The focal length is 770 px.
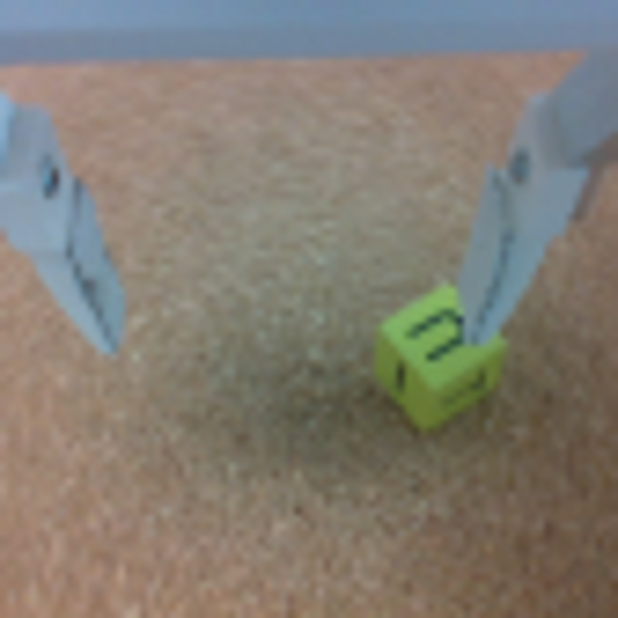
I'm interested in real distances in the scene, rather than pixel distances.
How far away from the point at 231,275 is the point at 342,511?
0.12 meters

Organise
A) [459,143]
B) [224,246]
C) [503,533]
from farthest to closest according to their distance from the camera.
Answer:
1. [459,143]
2. [224,246]
3. [503,533]

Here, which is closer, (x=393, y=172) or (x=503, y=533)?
(x=503, y=533)

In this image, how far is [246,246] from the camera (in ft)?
1.13

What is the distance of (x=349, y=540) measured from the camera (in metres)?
0.27

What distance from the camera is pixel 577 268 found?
0.34m

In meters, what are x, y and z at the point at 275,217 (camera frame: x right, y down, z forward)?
(-0.019, -0.043, 0.354)

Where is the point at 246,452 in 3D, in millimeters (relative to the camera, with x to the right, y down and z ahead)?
(-26, 53, 287)

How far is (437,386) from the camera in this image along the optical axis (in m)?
0.27

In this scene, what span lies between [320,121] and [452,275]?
0.11 m

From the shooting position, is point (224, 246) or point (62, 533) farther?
point (224, 246)

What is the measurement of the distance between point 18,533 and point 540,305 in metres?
0.22

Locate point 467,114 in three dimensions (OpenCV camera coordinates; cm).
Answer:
(7.6, -9.9, 39.3)

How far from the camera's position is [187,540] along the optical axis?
0.883ft

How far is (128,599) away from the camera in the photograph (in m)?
0.26

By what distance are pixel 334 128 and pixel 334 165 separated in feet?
0.08

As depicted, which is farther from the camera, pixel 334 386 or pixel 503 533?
pixel 334 386

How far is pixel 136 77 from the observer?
0.41 metres

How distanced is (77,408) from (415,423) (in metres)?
0.13

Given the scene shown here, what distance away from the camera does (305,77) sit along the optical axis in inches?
16.04

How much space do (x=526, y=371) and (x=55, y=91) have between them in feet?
0.91

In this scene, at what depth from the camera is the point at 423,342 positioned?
0.28m

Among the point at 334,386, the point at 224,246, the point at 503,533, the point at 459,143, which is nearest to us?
the point at 503,533
